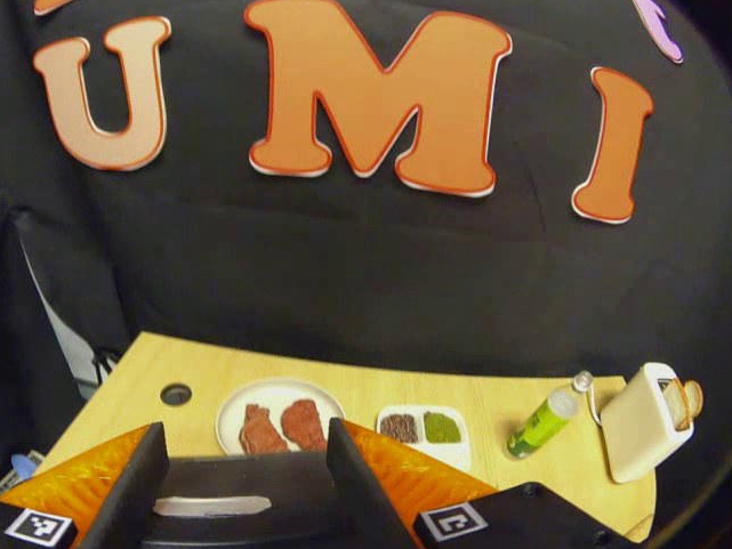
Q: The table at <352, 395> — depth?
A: About 62.8 cm.
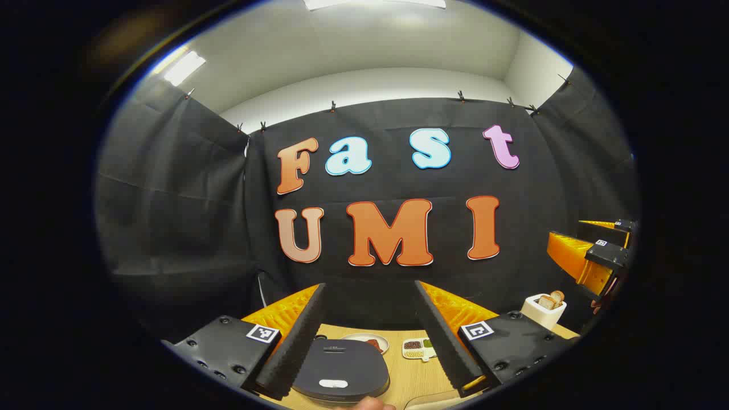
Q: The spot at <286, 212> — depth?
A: About 93.5 cm.
